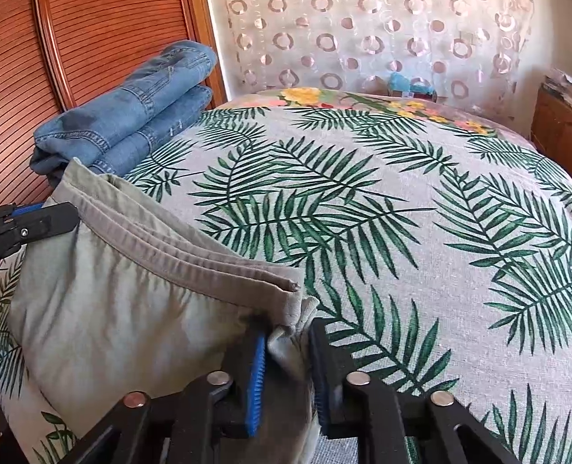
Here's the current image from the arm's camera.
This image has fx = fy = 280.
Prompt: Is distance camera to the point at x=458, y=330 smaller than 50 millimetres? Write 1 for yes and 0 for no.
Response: 0

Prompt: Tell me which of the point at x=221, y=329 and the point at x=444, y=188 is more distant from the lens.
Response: The point at x=444, y=188

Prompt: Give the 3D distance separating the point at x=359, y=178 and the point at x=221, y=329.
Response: 161 millimetres

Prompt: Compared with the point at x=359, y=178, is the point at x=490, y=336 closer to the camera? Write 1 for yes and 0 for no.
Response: 1

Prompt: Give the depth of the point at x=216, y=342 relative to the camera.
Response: 118 millimetres

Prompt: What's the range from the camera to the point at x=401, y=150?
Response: 252 millimetres

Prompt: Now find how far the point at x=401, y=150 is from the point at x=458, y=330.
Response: 189 millimetres

